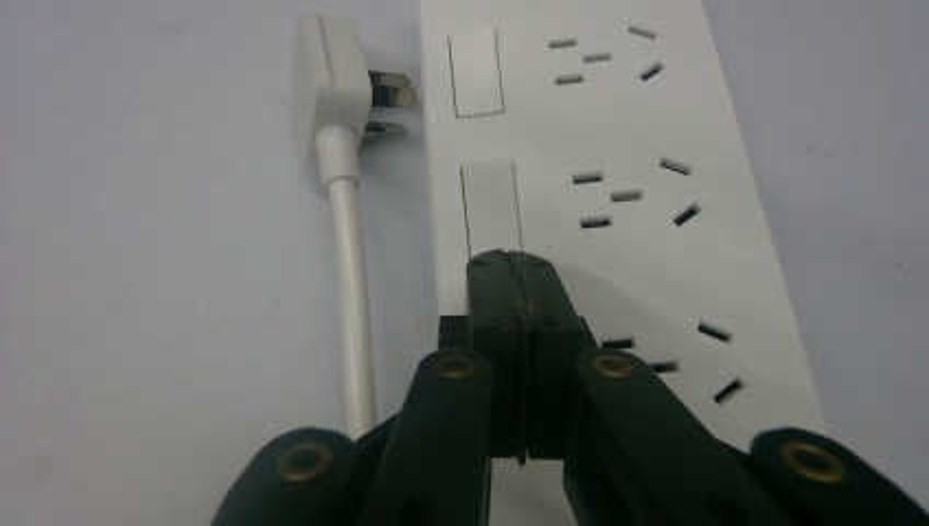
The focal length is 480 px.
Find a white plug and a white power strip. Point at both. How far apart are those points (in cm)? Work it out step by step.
White plug: pixel (336, 95), depth ≈ 12.9 cm
White power strip: pixel (592, 176), depth ≈ 12.7 cm
Difference across the image ≈ 7.3 cm
Depth difference = 12.9 − 12.7 = 0.2 cm
Distance = √(difference across the image² + depth difference²) = √(7.3² + 0.2²) = 7.3 cm
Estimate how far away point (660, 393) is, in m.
0.062
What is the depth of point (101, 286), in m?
0.156
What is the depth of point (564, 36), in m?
0.140
